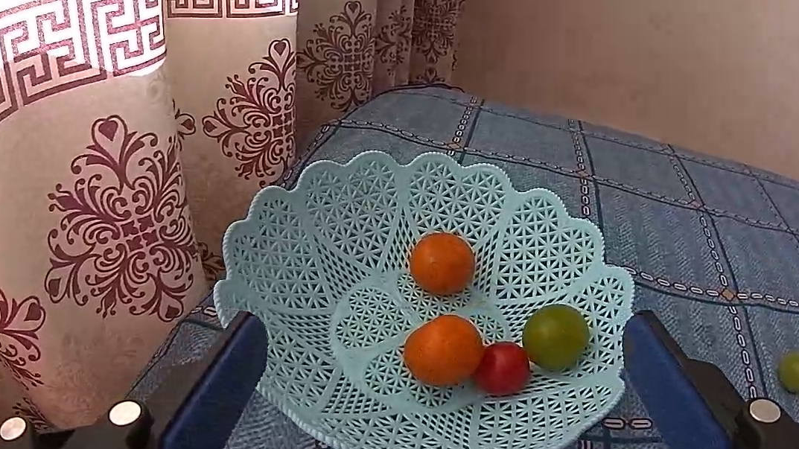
Could you tell me the width of the smaller orange at (444, 258)? Answer: Approximately 0.038 metres.
distance from camera to the green fruit at (555, 335)? Answer: Somewhere near 0.211 metres.
Let me check the distance from the green fruit at (555, 335) to the red tomato at (502, 372). Answer: Looks like 0.032 metres.
Which is the far one, the red tomato at (502, 372) or the smaller orange at (444, 258)? Answer: The smaller orange is the more distant one.
